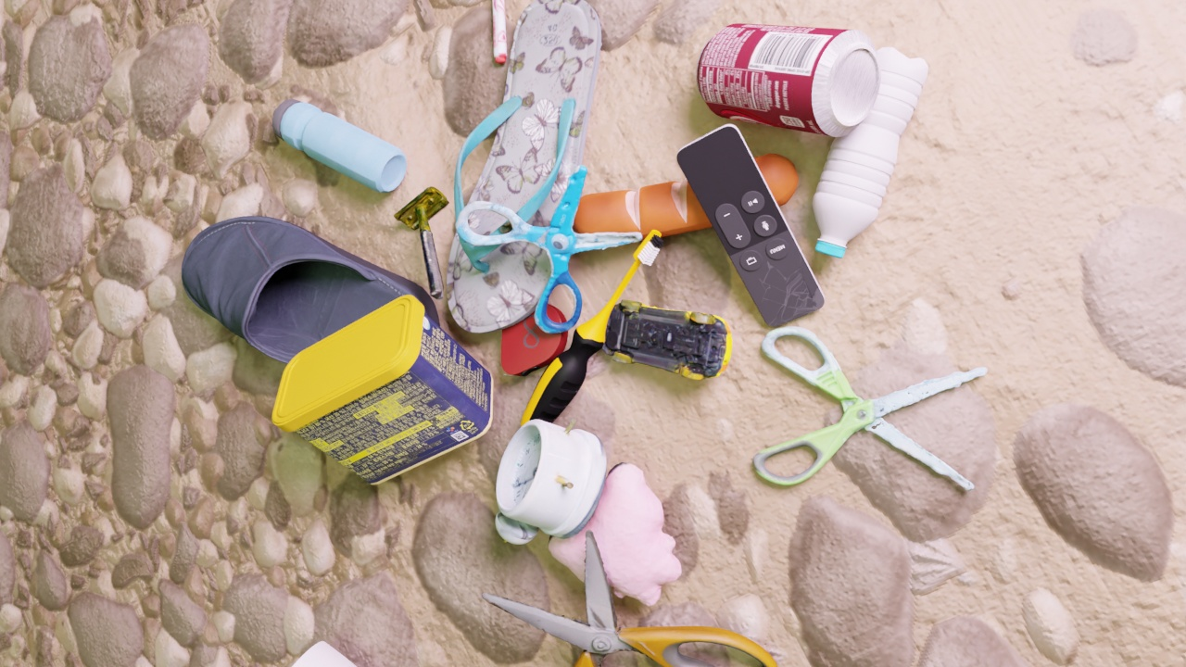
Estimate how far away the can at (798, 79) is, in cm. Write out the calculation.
Edge pixels: (696, 72), (878, 85)
True size: about 11.9 cm
Size in pixels = sqrt((878 - 696)^2 + (85 - 72)^2) = 182 px
Focal length: about 850 px
Distance = focal length * true size / size in pixels = 850 * 11.9 / 182 = 55.6 cm
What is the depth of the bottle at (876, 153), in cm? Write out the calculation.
Edge pixels: (900, 52), (827, 255)
True size: about 14.4 cm
Size in pixels = sqrt((900 - 827)^2 + (255 - 52)^2) = 216 px
Distance = focal length * true size / size in pixels = 850 * 14.4 / 216 = 56.7 cm
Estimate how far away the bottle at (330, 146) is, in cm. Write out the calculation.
Edge pixels: (273, 113), (403, 178)
True size: about 12.3 cm
Size in pixels = sqrt((403 - 273)^2 + (178 - 113)^2) = 145 px
Distance = focal length * true size / size in pixels = 850 * 12.3 / 145 = 72.1 cm
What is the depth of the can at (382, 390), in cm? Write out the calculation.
Edge pixels: (278, 428), (448, 333)
True size: about 15.2 cm
Size in pixels = sqrt((448 - 278)^2 + (428 - 333)^2) = 195 px
Distance = focal length * true size / size in pixels = 850 * 15.2 / 195 = 66.3 cm
